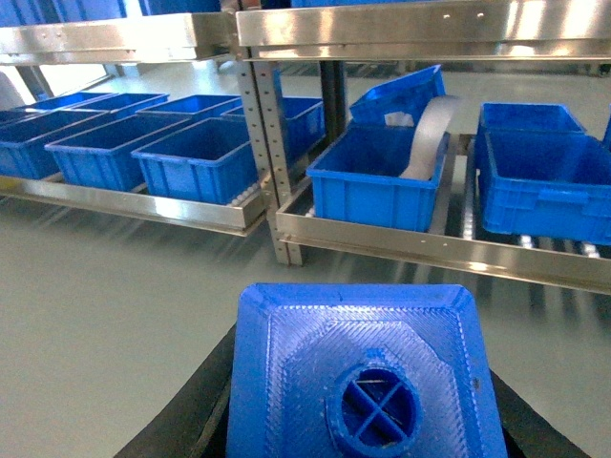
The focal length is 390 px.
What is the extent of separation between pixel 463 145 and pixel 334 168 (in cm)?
78.7

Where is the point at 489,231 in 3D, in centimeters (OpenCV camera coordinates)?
(49.6, -2.0, 108.3)

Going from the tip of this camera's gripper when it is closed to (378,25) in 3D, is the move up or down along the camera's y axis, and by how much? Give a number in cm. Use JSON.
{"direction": "up", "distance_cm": 44.8}

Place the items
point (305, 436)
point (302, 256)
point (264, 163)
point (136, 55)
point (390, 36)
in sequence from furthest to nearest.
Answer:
point (302, 256), point (264, 163), point (136, 55), point (390, 36), point (305, 436)

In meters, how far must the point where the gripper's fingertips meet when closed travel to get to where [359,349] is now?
0.035

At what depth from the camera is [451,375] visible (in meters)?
0.082

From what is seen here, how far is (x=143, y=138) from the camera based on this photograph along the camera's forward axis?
1482mm

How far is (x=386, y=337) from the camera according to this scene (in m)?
0.066

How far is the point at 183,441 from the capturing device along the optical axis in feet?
0.205

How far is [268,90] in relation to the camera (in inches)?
42.90

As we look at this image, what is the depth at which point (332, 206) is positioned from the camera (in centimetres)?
112.7

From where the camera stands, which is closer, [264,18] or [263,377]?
[263,377]

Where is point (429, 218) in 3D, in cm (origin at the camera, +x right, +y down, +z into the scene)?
(31.6, -5.6, 105.2)

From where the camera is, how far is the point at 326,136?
1.897m

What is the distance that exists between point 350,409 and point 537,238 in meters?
1.176

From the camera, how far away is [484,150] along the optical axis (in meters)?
1.278

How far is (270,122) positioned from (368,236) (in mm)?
447

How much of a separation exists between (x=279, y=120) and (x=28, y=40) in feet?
2.540

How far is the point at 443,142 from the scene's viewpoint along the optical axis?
49.21 inches

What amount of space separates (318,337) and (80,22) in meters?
1.284

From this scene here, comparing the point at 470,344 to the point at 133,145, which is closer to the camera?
the point at 470,344

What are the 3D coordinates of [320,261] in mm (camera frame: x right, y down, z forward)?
(28, 96, 1571)

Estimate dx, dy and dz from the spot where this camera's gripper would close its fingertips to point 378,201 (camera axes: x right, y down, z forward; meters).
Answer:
(0.171, -0.124, 0.962)

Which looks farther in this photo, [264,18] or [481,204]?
[481,204]

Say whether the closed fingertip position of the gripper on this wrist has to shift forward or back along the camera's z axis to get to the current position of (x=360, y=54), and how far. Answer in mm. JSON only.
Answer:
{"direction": "forward", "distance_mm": 722}

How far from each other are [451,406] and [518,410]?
0.019 meters

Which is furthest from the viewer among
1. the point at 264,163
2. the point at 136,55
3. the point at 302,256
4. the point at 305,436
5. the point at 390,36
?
the point at 302,256
